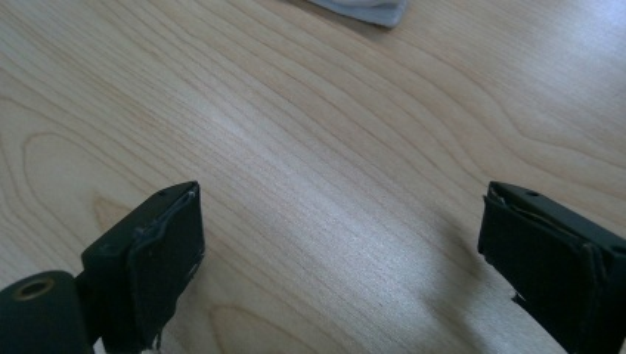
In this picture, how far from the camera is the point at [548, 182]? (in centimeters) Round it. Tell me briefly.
The depth of the point at [548, 182] is 12 centimeters.
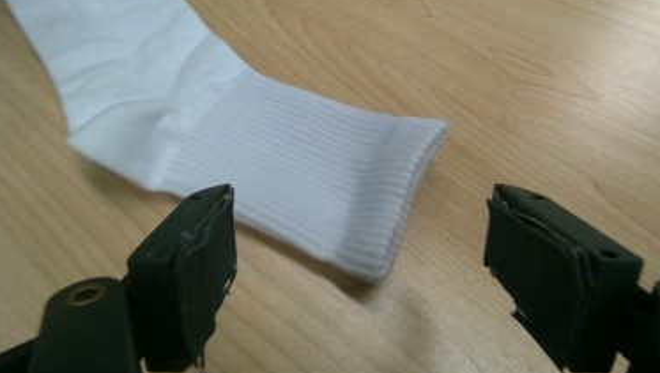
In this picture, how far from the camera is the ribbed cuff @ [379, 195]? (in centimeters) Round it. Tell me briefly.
The depth of the ribbed cuff @ [379, 195] is 14 centimeters.
